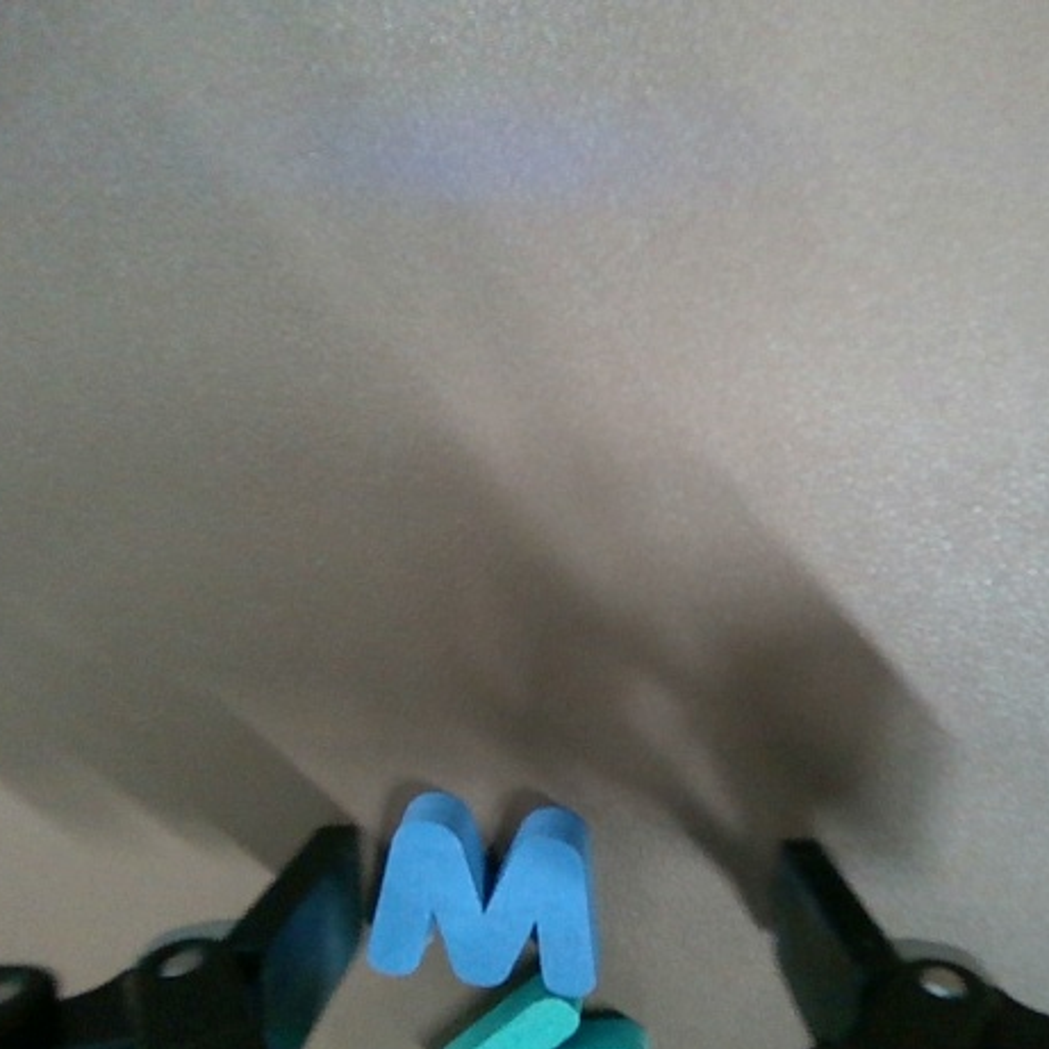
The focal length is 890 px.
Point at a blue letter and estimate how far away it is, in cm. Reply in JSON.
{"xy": [435, 877], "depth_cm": 14.1}
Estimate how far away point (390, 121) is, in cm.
11.3
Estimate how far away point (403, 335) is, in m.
0.122
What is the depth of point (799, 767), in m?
0.140
